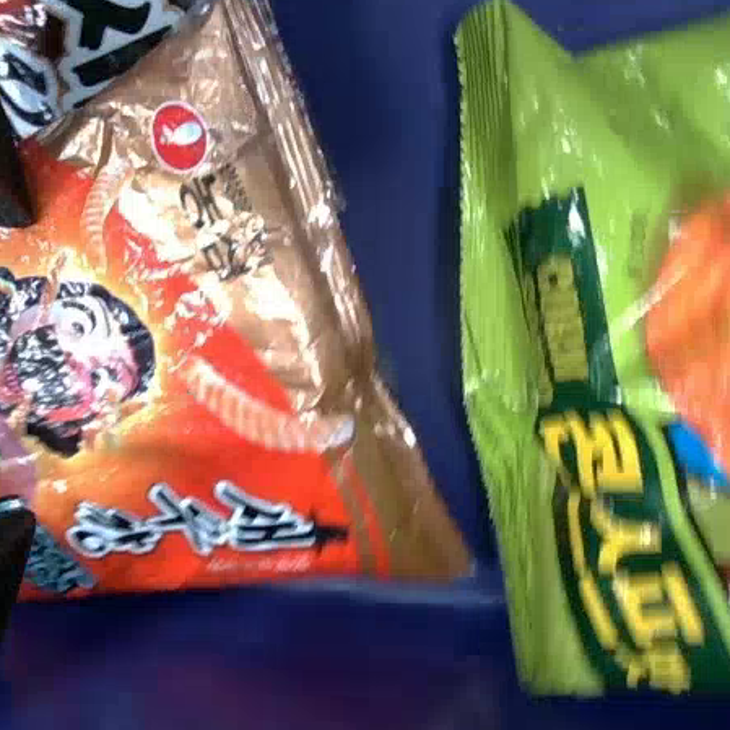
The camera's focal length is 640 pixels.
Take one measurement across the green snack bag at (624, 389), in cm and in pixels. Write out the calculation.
Actual size ≈ 14.4 cm
Edges: (624, 44), (624, 690)
Size in the image = 690 - 44 = 646 px
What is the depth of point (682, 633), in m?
0.131
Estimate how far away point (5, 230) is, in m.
0.188
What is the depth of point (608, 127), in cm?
12.8
